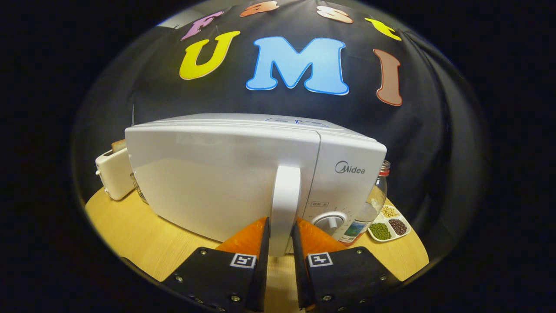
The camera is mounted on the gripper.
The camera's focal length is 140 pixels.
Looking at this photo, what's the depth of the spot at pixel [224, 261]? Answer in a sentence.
The distance between the camera and the spot at pixel [224, 261] comes out to 5.7 cm.
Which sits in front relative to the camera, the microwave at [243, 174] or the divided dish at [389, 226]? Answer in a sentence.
In the comparison between the microwave at [243, 174] and the divided dish at [389, 226], the closer to the camera is the microwave.
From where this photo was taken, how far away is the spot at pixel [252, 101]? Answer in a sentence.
The estimated depth of the spot at pixel [252, 101] from the camera is 44.4 cm.
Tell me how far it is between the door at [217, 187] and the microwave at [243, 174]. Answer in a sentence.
A straight line from the door at [217, 187] to the microwave at [243, 174] would be 3.8 cm long.
